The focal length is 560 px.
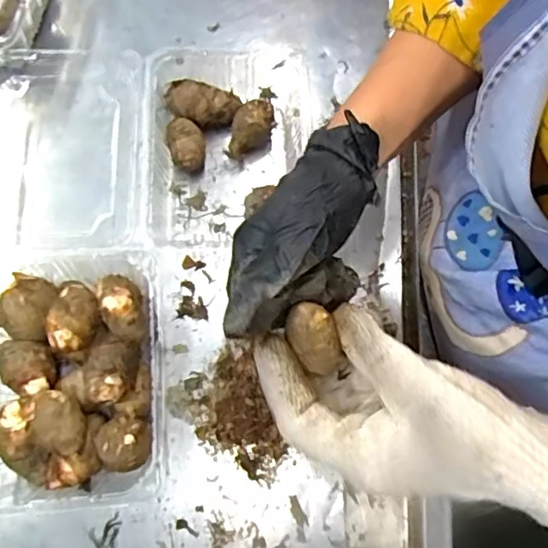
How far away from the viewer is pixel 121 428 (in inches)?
14.73

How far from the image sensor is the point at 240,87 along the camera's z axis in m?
0.507

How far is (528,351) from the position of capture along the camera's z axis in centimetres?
33.6

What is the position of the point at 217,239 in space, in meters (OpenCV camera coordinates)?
(-0.048, -0.029, 0.468)

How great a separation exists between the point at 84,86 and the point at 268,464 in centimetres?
35.2

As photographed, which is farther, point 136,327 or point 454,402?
point 136,327

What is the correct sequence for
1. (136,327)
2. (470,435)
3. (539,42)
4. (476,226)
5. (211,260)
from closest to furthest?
1. (539,42)
2. (470,435)
3. (476,226)
4. (136,327)
5. (211,260)

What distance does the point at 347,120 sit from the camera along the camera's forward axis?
0.311 m

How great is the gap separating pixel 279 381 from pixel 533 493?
0.405ft

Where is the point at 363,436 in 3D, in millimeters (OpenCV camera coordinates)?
(42, 76, 268)

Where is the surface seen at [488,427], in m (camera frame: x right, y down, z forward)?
(0.096, 0.069, 0.256)

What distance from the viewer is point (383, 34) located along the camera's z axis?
1.728 feet

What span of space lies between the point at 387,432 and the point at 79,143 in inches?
14.54

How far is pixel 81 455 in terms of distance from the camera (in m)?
0.379

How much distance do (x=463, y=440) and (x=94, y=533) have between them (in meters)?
0.280

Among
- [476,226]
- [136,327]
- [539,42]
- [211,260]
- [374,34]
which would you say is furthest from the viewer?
[374,34]

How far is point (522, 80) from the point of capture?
0.767 ft

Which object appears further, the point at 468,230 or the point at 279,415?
the point at 468,230

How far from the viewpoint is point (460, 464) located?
0.841ft

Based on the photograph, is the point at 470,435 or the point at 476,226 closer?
the point at 470,435

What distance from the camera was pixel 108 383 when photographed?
371mm

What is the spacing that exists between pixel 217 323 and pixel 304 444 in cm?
19.3
